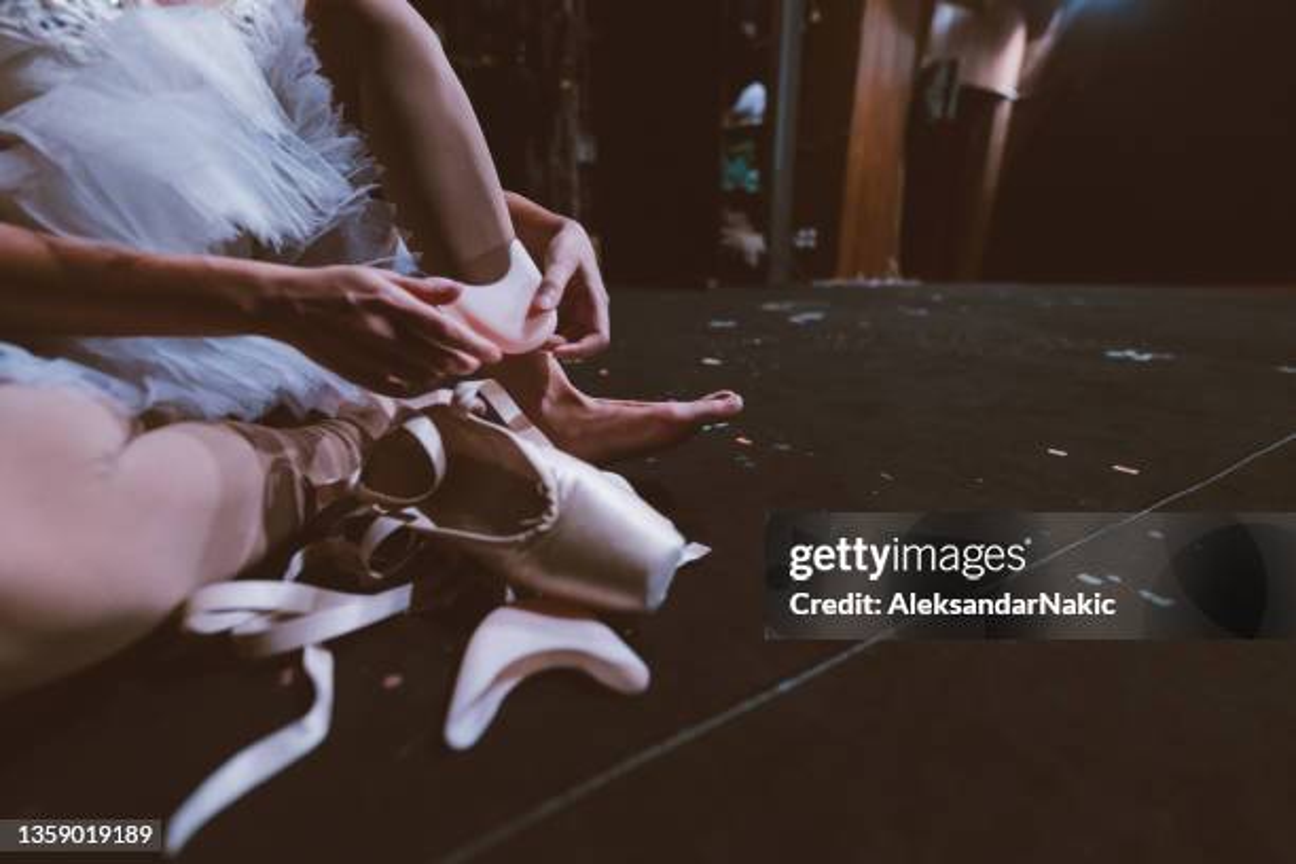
Depth of the satin pointe shoe at <522, 509> from the viewer? Use millimeters. A rough figure will do.
Answer: 539
Relative to the camera, is the point at <83, 356> nearer than the point at <454, 145>?
Answer: yep
Compute the depth of the point at <399, 513> in camera coordinates. Use millimeters. A rough figure will do.
Answer: 521
How far is the satin pointe shoe at <522, 509> located from the point at <399, 513>? Use millimeters. A rough figure will do.
Answer: 75
I want to know how far the point at <1220, 742> is from the camera. Use millimeters. A rough figure will do.
Answer: 424
what is distance between the point at <1220, 742> and the point at <454, 145>
Use millimeters. A rough figure will do.
Answer: 621
